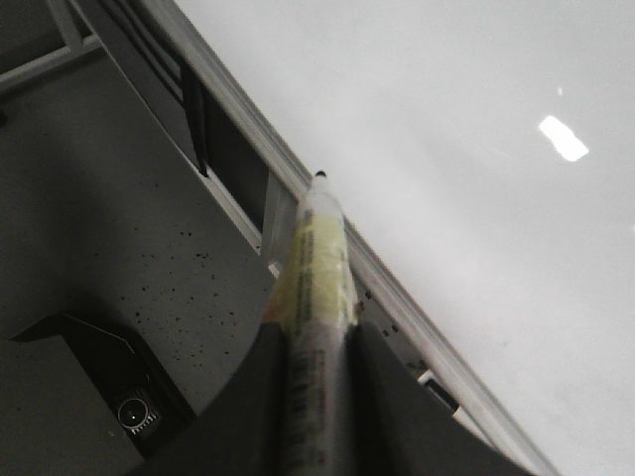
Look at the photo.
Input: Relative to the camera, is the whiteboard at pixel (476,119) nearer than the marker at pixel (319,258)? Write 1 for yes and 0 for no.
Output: 0
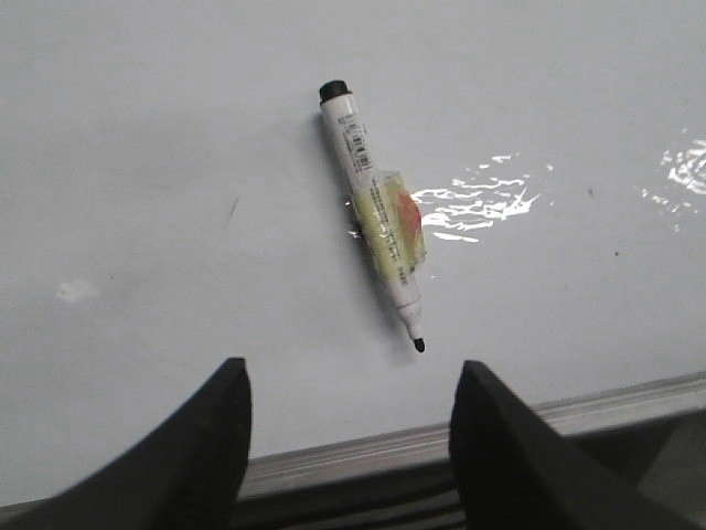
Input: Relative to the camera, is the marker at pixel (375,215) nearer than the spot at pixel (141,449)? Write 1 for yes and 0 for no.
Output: 0
